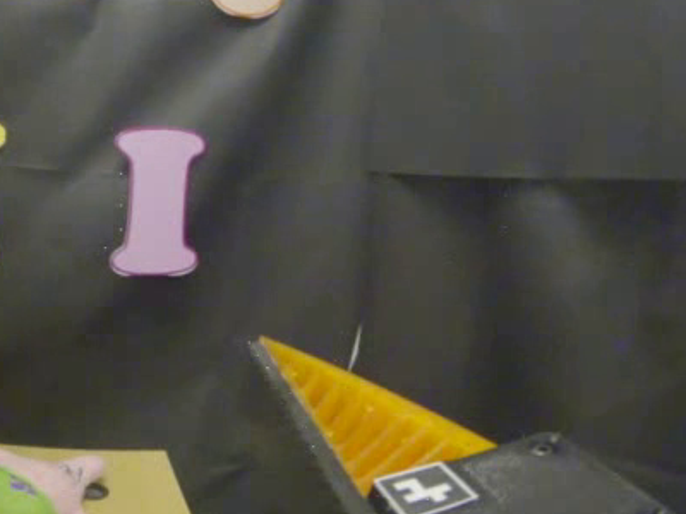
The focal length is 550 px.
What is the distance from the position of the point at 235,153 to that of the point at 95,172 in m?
0.252

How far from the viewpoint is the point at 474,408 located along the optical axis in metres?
0.867

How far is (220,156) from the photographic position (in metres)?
0.937

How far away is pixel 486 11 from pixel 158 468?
1.006 meters

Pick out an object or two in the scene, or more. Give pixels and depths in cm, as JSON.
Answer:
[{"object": "small plush toy", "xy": [33, 497], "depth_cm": 59.4}]

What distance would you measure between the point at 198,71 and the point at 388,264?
0.520m

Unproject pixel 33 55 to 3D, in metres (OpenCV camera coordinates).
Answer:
(-0.512, -0.389, 0.765)

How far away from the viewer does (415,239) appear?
95.8 cm

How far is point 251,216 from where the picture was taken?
994 millimetres

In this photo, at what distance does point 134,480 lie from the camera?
823 mm

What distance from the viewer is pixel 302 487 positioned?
0.112 metres

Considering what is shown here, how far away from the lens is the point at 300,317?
1.040 metres

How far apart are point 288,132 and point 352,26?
0.260 m

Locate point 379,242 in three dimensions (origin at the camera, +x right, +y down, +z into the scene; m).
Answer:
(0.067, -0.027, 1.010)

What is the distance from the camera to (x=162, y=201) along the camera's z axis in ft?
3.009
